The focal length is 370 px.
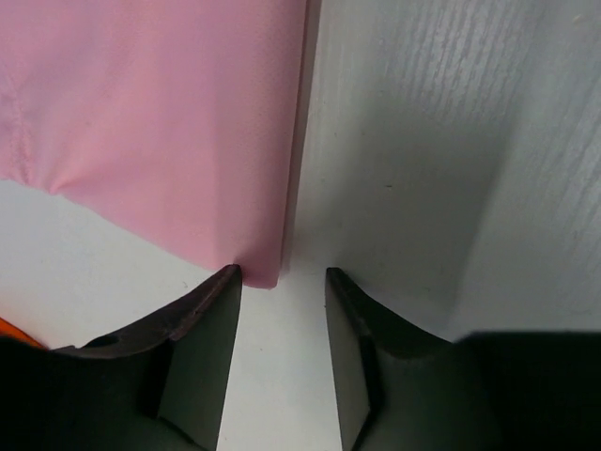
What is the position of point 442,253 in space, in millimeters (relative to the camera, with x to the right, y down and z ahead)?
(50, 7, 124)

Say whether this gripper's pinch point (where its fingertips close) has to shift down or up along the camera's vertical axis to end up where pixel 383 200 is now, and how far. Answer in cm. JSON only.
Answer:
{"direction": "up", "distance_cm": 2.8}

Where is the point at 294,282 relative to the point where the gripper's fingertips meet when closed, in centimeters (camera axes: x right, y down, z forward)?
(0.5, 0.6, 1.5)

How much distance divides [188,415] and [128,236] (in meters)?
0.16

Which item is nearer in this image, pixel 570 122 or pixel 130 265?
pixel 570 122

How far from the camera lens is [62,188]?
19.3 cm

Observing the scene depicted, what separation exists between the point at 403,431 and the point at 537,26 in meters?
0.10

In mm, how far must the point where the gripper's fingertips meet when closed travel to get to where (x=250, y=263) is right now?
23

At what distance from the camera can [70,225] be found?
0.25 meters

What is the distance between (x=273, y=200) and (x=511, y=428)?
0.398ft

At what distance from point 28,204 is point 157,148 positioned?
17.5 centimetres

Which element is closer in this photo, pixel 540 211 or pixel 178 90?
pixel 540 211

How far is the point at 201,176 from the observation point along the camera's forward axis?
0.516 ft

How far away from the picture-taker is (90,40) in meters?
0.15

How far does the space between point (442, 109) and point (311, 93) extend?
43 millimetres

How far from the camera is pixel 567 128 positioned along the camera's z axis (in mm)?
93

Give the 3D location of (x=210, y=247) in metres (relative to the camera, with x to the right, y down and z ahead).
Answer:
(-0.041, 0.008, 0.175)

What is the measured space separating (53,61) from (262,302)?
0.474ft

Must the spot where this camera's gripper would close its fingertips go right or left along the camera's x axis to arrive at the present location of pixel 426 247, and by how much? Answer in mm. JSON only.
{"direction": "right", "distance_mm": 50}

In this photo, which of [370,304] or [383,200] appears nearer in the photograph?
[370,304]

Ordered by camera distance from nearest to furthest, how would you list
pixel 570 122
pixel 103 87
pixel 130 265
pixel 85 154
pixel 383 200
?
pixel 570 122 < pixel 383 200 < pixel 103 87 < pixel 85 154 < pixel 130 265

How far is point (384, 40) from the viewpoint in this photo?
4.18 inches

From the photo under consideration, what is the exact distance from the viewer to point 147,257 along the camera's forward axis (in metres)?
0.22

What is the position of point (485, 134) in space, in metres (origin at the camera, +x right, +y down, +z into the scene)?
(0.054, -0.027, 0.103)

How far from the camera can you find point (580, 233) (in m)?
0.10

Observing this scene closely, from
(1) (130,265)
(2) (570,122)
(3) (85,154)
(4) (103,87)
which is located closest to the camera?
(2) (570,122)

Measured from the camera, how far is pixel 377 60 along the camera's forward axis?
0.359 ft
